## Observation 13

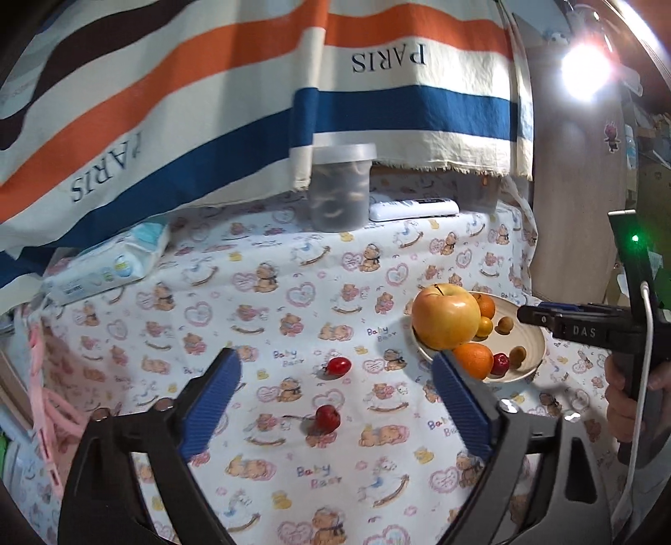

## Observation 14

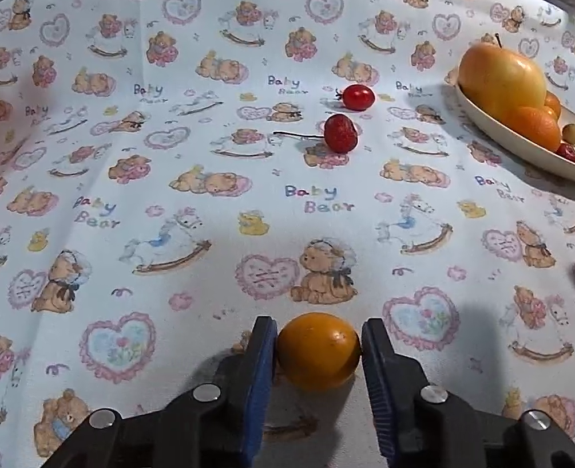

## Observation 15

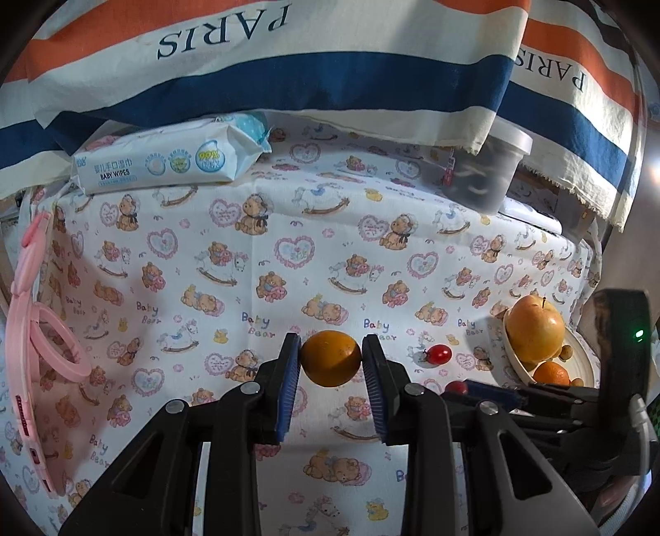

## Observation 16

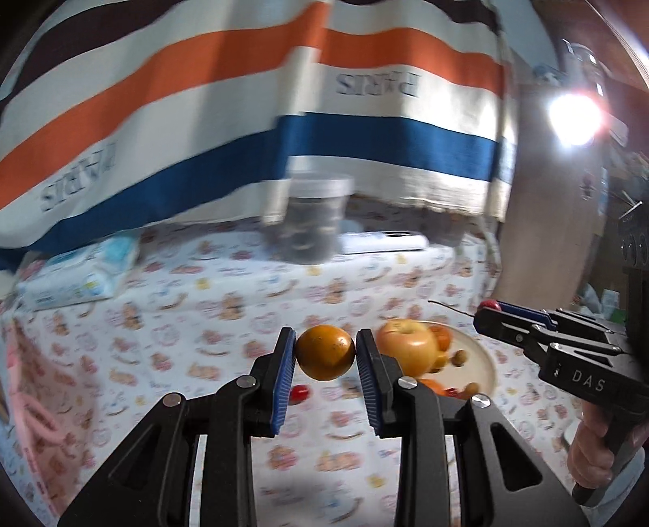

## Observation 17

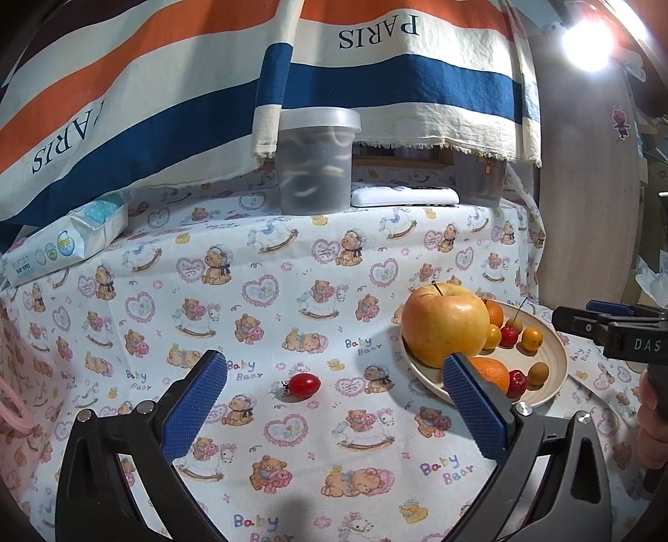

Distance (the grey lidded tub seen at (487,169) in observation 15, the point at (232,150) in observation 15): 9.8 in
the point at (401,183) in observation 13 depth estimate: 18.0 in
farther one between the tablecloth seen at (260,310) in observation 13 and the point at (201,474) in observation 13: The tablecloth seen at (260,310) in observation 13
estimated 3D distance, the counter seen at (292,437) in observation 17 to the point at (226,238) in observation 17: 7.1 in
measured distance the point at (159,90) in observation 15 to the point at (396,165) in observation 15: 11.2 in
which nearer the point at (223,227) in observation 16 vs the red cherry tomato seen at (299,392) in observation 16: The red cherry tomato seen at (299,392) in observation 16
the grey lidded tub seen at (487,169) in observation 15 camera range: 8.4 in
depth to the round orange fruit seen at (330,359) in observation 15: 4.2 in
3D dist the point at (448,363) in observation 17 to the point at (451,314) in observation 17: 4.4 in
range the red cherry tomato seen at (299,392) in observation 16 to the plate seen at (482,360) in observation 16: 11.1 in
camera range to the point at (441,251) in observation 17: 11.8 in
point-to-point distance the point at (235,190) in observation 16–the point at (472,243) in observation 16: 16.6 in
